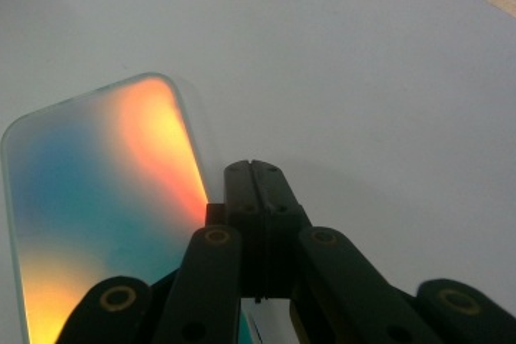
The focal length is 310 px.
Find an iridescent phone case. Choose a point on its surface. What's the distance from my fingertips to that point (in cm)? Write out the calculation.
Where the fingertips would meet: at (246, 195), depth ≈ 11.2 cm
Iridescent phone case: at (106, 199), depth ≈ 10.0 cm
Forward = object depth - fingertip depth = 10.0 - 11.2 = -1.2 cm
Right of the fingertips ≈ -4.6 cm
Down from the fingertips ≈ 0.1 cm
Straight-line distance = √(forward² + right² + down²) = √((-1.2)² + (-4.6)² + 0.1²) = 4.8 cm
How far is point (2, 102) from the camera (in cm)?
13.2
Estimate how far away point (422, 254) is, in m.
0.105
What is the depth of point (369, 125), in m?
0.117
